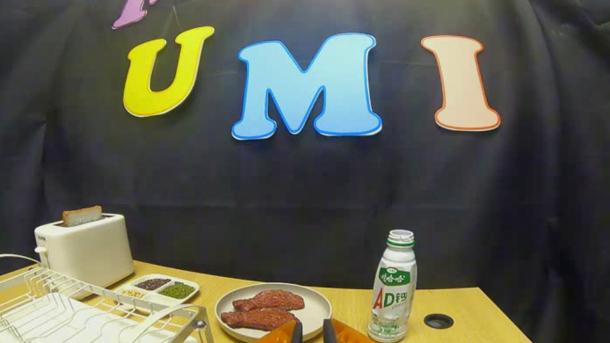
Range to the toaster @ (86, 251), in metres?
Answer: approx. 0.433 metres
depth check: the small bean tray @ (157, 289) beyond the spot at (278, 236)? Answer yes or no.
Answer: no
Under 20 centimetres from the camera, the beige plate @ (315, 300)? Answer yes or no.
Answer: no
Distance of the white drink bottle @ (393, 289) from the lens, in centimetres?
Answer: approx. 34.2 centimetres
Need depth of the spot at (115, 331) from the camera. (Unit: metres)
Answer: approx. 0.302 metres
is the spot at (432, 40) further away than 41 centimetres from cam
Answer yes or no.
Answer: yes
